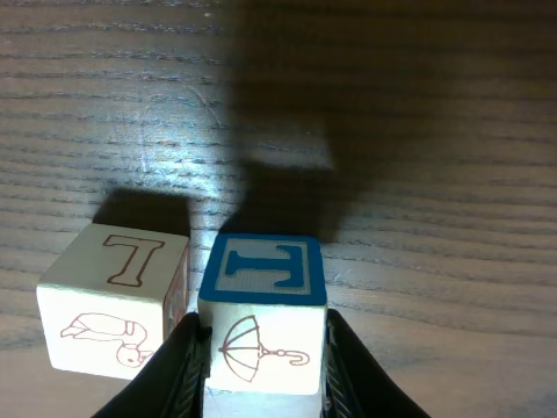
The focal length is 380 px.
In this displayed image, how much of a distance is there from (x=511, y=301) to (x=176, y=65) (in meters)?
0.118

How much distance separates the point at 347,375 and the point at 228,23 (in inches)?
3.10

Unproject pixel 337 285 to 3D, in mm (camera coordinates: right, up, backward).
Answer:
(18, -24, -118)

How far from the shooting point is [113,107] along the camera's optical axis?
94 mm

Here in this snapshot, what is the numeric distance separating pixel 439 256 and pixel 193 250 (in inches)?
2.86

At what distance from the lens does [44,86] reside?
92 millimetres

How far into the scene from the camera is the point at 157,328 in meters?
0.090

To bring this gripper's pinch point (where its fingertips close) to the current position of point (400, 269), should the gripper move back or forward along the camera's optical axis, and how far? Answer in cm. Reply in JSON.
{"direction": "forward", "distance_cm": 2.0}

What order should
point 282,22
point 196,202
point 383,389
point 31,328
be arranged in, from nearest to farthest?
point 383,389 < point 282,22 < point 196,202 < point 31,328

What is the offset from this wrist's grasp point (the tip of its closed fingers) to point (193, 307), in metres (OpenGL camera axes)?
(-0.023, 0.002, -0.030)

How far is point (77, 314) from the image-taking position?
0.089m

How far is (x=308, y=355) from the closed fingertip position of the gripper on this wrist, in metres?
0.014

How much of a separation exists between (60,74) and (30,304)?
0.083 metres

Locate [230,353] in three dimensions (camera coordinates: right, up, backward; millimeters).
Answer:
(-12, -34, -89)

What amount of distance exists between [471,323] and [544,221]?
0.039 metres

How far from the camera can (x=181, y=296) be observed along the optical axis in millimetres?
109

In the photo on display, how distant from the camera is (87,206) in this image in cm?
10.8

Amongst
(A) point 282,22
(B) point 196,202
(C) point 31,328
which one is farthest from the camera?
(C) point 31,328

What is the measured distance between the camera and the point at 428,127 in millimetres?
95

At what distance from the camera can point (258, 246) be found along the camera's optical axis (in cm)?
10.3

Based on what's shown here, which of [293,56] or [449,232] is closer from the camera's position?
[293,56]

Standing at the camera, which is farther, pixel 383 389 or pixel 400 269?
pixel 400 269

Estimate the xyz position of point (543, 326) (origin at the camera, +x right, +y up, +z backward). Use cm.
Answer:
(8.4, -3.7, -12.3)

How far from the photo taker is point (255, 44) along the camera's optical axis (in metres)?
0.087

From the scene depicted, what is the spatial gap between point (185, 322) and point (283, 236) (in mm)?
38

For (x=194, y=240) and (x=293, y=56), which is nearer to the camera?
(x=293, y=56)

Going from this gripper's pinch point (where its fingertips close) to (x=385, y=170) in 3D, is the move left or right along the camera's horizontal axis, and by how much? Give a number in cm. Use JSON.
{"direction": "right", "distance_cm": 3.4}
